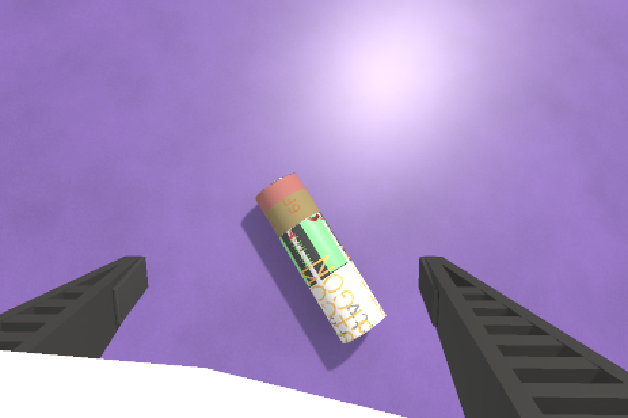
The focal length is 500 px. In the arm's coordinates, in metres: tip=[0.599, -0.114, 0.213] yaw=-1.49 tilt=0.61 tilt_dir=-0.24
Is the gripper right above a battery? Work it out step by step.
Battery: at (320, 258)
Going straight down, the gripper lands at: (246, 308)
Offset right in the picture ≈ 0.028 m
Offset up in the picture ≈ 0.019 m
Picture right, in the arm's axes = (cos(yaw), sin(yaw)) = (cos(-1.49), sin(-1.49)) = (0.081, -0.997)
Picture up, in the arm's axes = (-sin(yaw), cos(yaw)) = (0.997, 0.081)
Move = offset right · picture right + offset up · picture up = 0.028 · (0.081, -0.997) + 0.019 · (0.997, 0.081) = (0.021, -0.026) m
New position = tip + move = (0.599, -0.114) + (0.021, -0.026) = (0.620, -0.140) m
Distance to move = √(0.021² + (-0.026)²) = 0.033 m
Lined up (within 0.02 m)? 0.033 ≥ 0.02, so no
